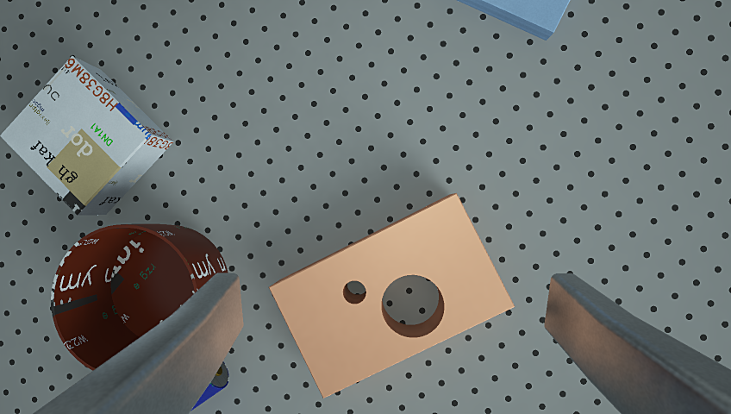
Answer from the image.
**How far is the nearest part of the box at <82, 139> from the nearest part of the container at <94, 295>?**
20 mm.

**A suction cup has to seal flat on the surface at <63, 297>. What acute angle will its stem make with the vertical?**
89 deg.

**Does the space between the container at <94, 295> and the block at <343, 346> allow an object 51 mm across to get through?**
No.

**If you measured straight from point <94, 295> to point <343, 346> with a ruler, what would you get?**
141 mm.

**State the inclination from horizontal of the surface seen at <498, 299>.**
0 deg.

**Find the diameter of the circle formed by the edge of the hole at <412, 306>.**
32 mm.

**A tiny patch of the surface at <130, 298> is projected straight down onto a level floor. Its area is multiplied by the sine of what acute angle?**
90 deg.

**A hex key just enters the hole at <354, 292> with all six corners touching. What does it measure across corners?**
12 mm.

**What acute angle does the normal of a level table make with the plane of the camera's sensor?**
86 deg.

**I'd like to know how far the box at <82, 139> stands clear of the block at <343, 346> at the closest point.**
101 mm.

